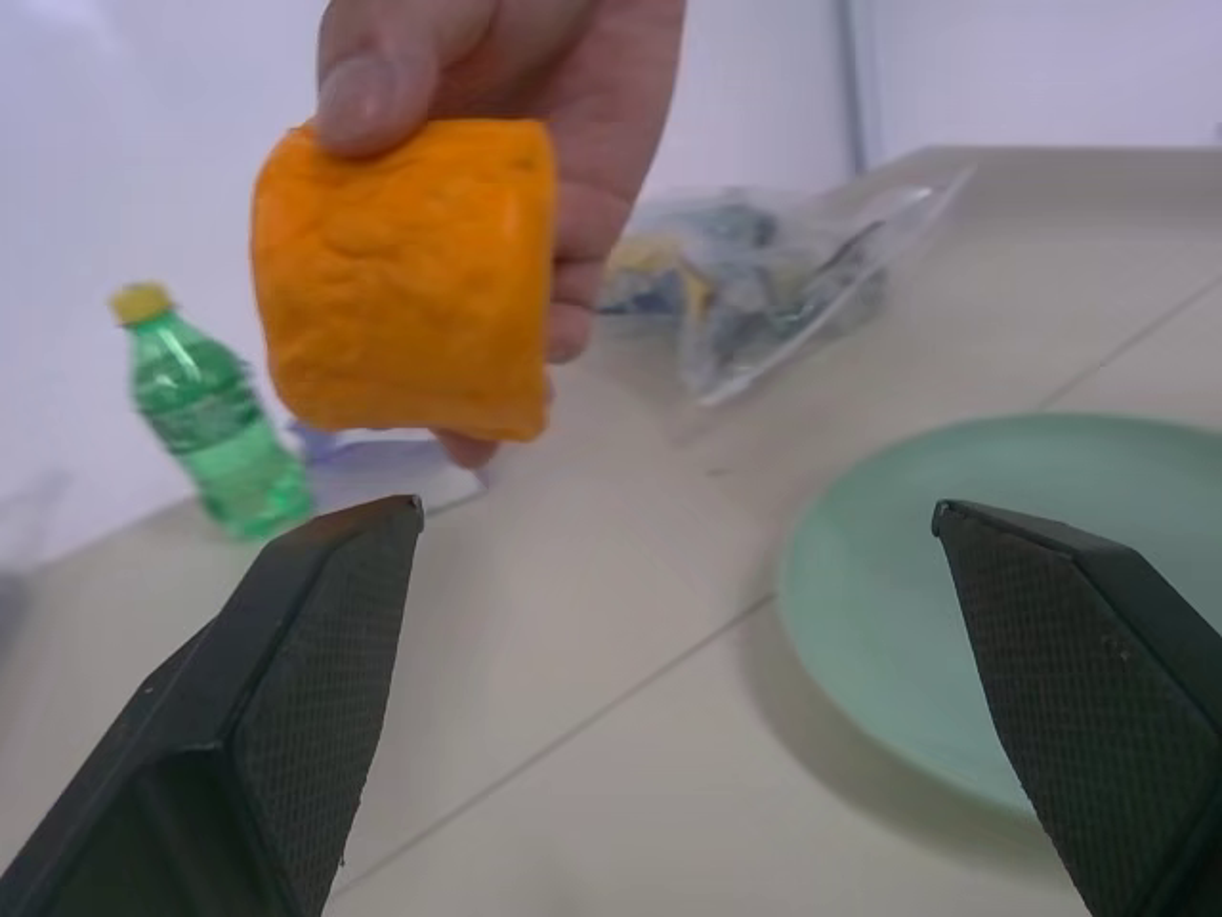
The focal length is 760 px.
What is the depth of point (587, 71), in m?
0.176
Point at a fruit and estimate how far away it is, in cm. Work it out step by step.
Pixel: (413, 276)
Edge pixels: (253, 271), (549, 283)
Size in pixels = √((549 - 253)² + (283 - 271)²) = 296 px
Real size ≈ 4.7 cm
Depth = focal length × real size / size in pixels = 760 × 4.7 / 296 = 12.1 cm
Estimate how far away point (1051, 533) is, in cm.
8.4
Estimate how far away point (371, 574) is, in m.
0.084
